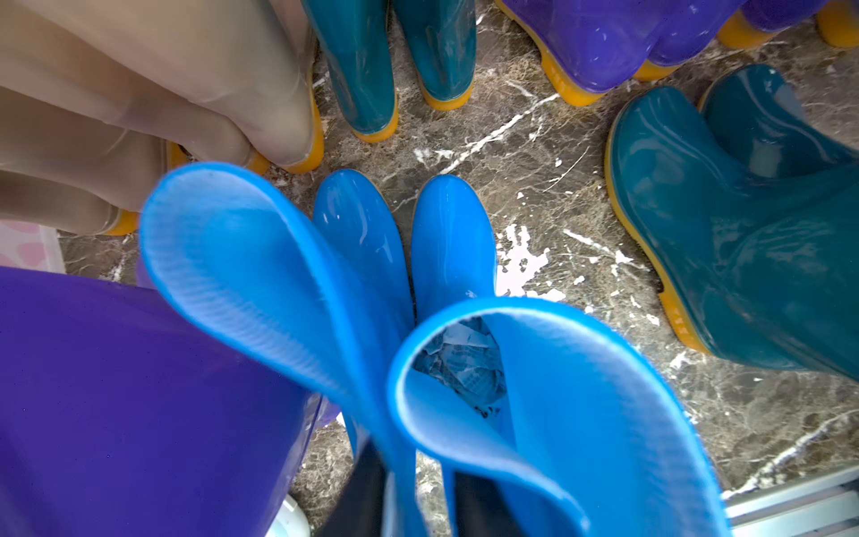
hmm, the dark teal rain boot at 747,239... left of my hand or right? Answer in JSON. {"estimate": "right"}
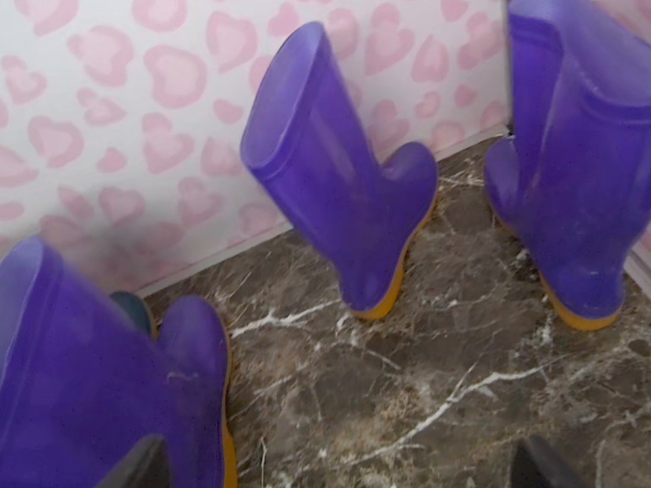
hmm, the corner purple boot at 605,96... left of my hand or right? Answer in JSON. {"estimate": "right"}
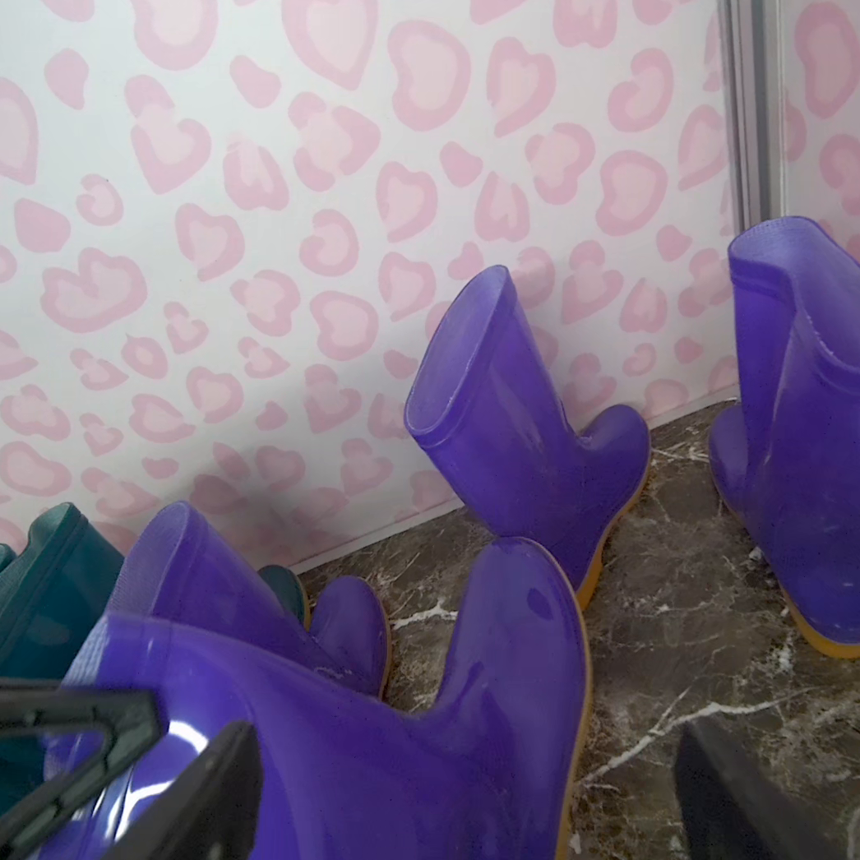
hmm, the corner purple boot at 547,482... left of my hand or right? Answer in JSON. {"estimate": "right"}
